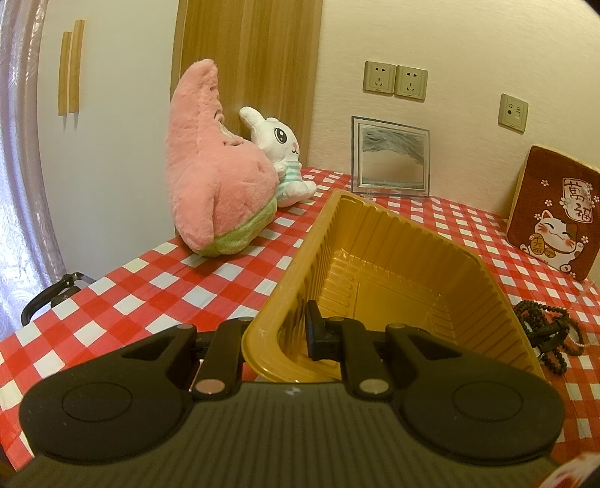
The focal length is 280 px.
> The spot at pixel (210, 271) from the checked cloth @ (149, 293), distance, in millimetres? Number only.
78
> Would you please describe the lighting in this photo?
Warm, fairly even indoor lighting
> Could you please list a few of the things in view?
Plush toys, plastic tub, tablecloth, wall sockets, beads
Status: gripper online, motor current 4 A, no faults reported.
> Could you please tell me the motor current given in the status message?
4 A
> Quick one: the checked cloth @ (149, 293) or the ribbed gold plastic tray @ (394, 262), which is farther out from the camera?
ribbed gold plastic tray
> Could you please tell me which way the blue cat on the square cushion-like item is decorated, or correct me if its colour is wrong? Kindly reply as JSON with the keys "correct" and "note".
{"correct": false, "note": "The cat pictured on the dark red square item is mainly white, not blue."}
